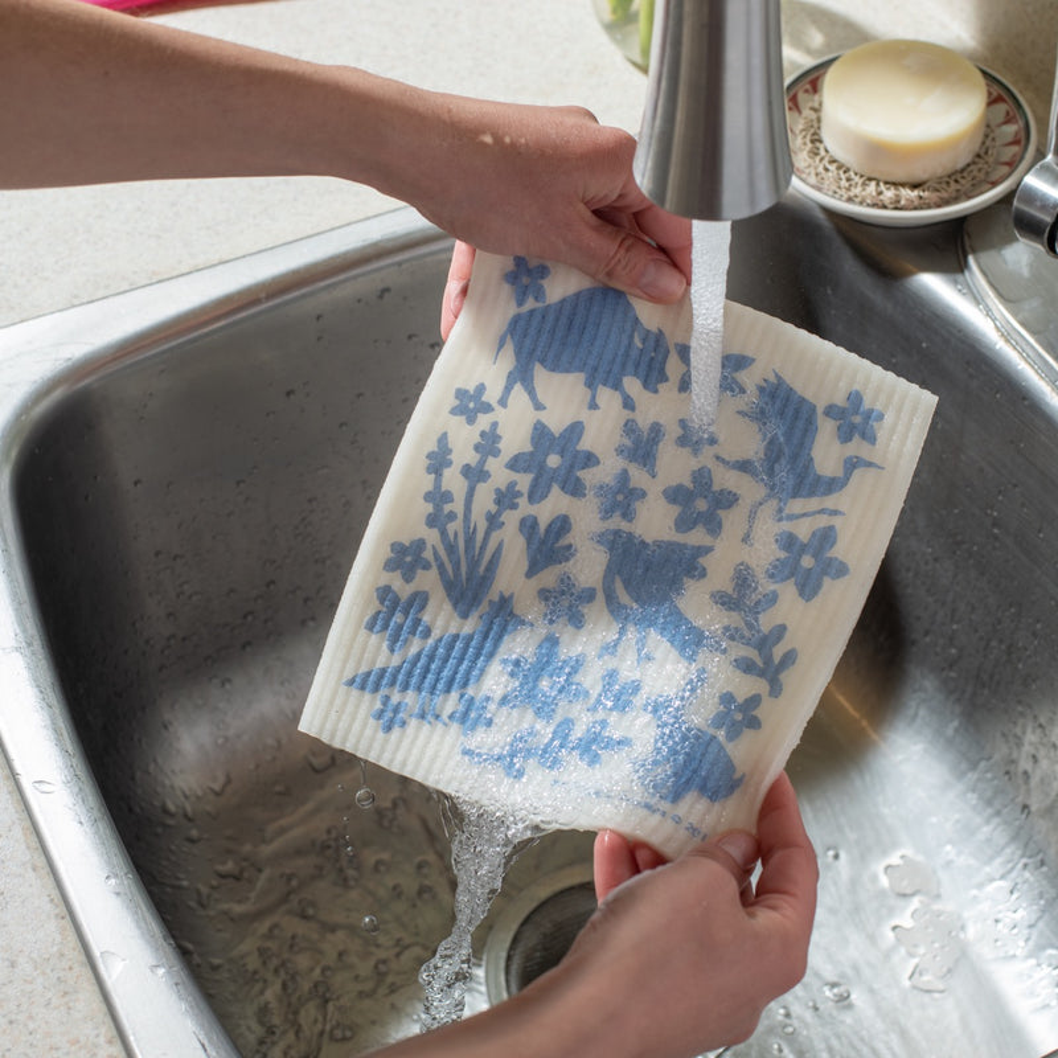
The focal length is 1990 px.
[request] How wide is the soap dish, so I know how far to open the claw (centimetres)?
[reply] Close to 10.3 centimeters.
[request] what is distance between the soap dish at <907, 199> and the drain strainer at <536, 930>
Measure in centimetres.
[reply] About 36.1 centimeters.
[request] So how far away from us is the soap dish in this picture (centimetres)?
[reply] It's 85.4 centimeters away.
